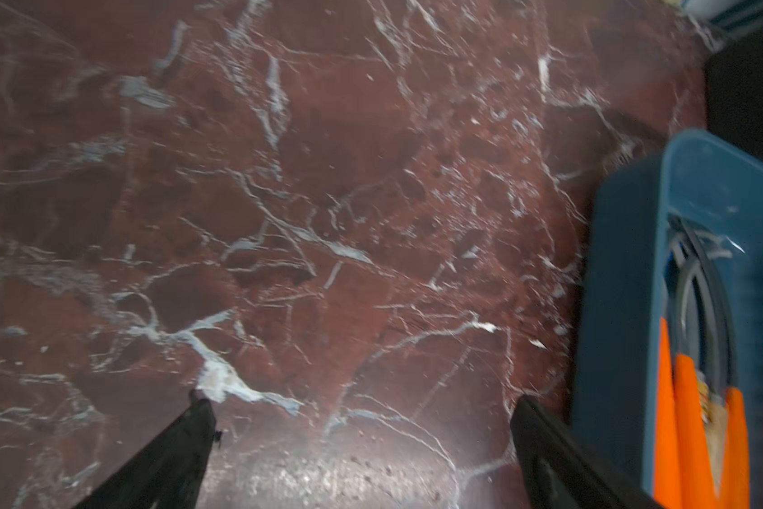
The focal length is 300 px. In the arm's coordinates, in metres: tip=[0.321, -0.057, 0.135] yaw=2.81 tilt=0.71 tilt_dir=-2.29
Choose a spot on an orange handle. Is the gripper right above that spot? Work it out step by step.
Orange handle: pixel (697, 481)
Spot straight below the gripper: (309, 349)
Offset right in the picture ≈ 0.280 m
Offset up in the picture ≈ -0.094 m
Picture right, in the arm's axes = (cos(yaw), sin(yaw)) = (cos(2.81), sin(2.81)) = (-0.946, 0.326)
Picture up, in the arm's axes = (-sin(yaw), cos(yaw)) = (-0.326, -0.946)
Move = offset right * picture right + offset up * picture up = 0.280 * (-0.946, 0.326) + (-0.094) * (-0.326, -0.946) = (-0.234, 0.180) m
Goal = tip + move = (0.321, -0.057) + (-0.234, 0.180) = (0.087, 0.123) m
Distance to move = sqrt((-0.234)^2 + 0.180^2) = 0.295 m
Lined up (within 0.02 m)? 0.295 >= 0.02, so no
